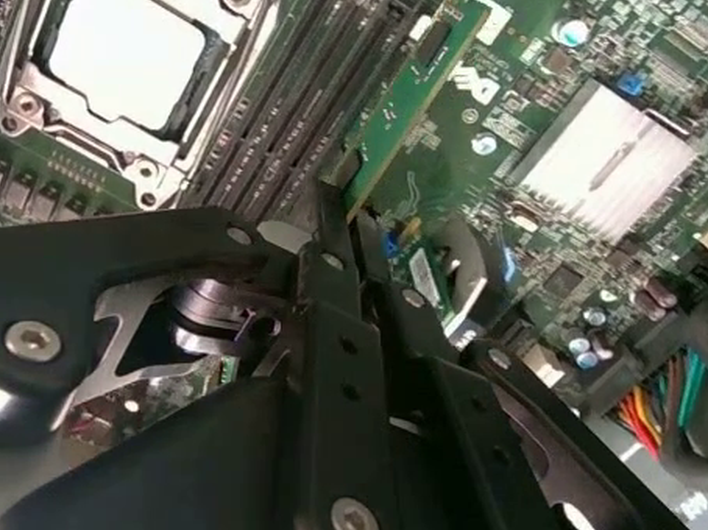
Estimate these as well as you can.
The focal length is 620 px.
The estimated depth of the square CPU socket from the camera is 20 cm.
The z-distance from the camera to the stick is 16 cm.
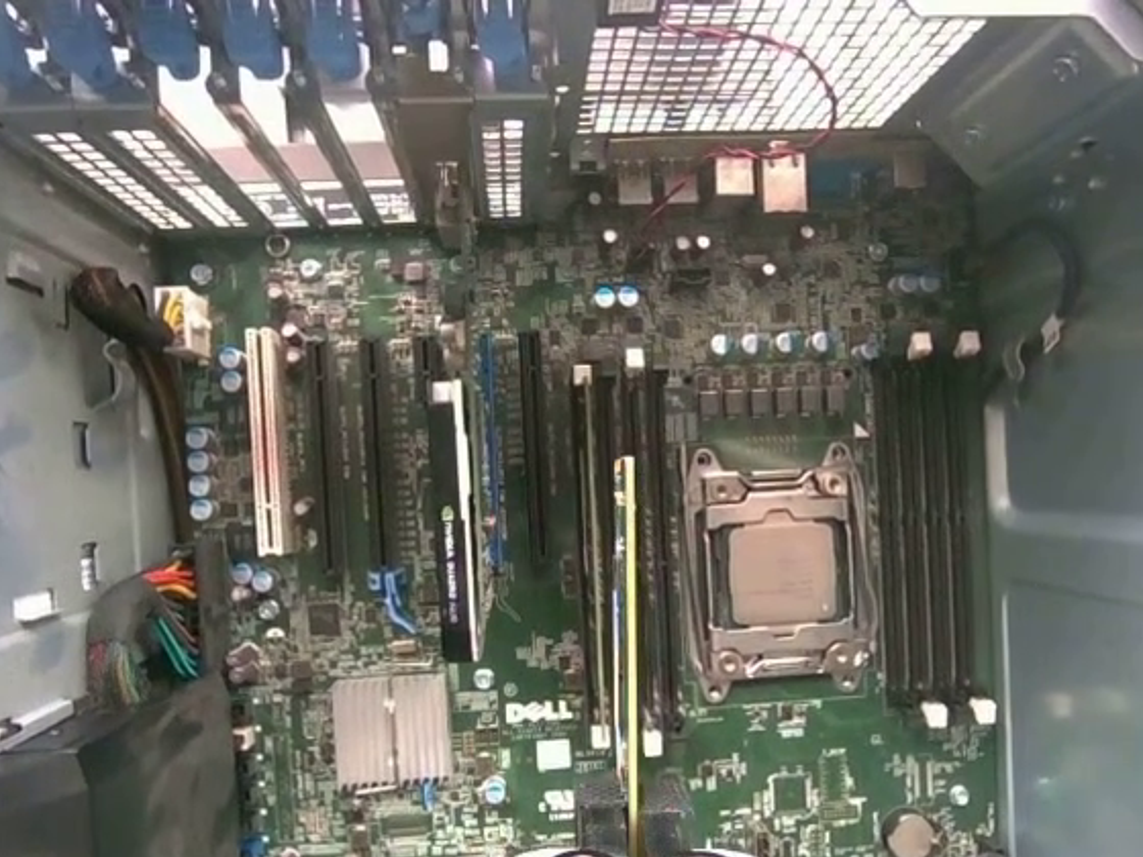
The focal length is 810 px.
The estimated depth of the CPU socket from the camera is 32 cm.
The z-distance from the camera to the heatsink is 31 cm.
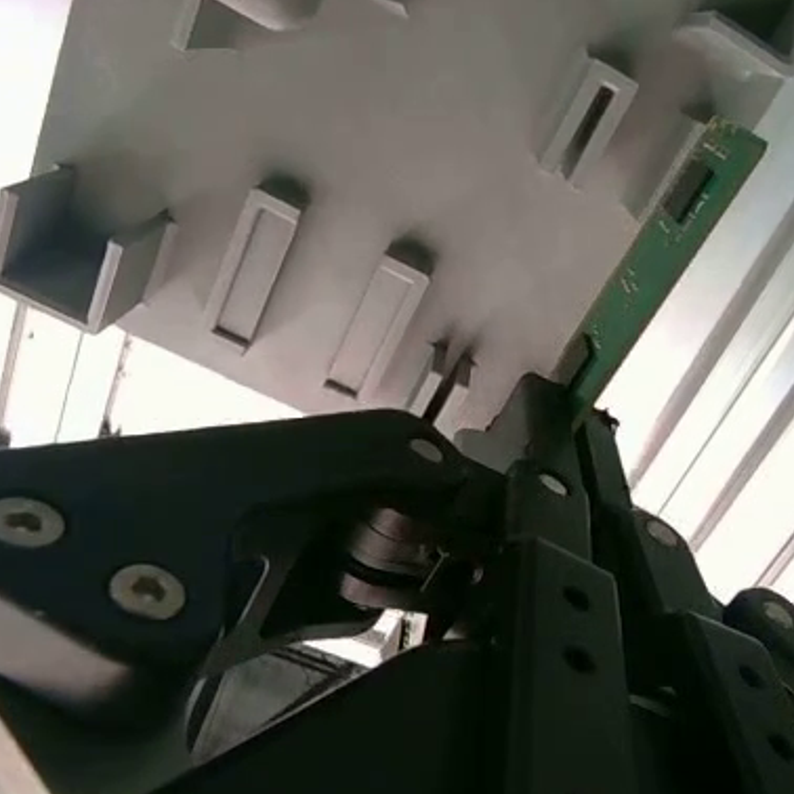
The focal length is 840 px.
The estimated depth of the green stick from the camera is 16 cm.
